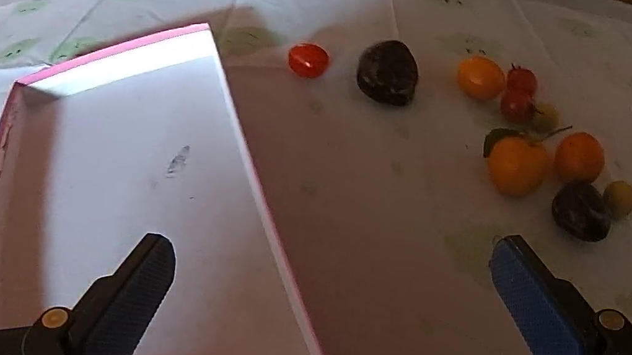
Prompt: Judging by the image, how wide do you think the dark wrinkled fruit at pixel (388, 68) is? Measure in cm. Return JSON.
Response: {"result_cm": 4.7}

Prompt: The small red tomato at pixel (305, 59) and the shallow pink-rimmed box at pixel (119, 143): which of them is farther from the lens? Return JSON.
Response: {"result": "small red tomato"}

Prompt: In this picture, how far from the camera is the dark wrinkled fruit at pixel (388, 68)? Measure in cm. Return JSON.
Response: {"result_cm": 27.7}

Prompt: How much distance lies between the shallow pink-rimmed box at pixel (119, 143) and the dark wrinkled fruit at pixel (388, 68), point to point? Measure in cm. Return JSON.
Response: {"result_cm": 20.3}

